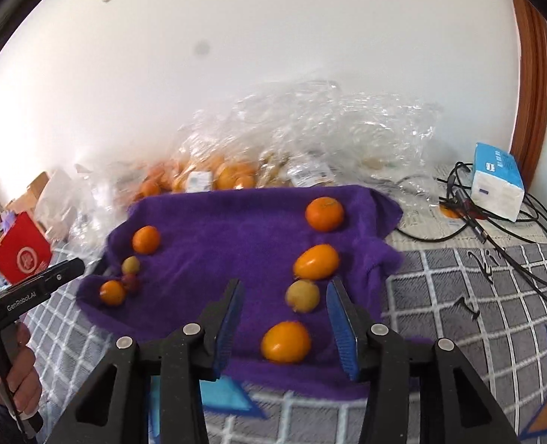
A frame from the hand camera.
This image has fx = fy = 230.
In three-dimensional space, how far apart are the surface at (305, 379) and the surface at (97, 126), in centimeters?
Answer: about 67.7 cm
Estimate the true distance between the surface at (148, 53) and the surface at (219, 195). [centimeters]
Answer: about 34.9 cm
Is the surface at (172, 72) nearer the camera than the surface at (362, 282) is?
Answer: no
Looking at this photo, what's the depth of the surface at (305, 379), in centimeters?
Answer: about 12.2 cm
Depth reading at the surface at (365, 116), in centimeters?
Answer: about 27.4 cm
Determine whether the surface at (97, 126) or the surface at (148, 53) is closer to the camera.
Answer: the surface at (148, 53)
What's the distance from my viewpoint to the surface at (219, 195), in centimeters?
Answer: about 30.0 cm
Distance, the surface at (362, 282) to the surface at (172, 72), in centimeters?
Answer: about 46.0 cm
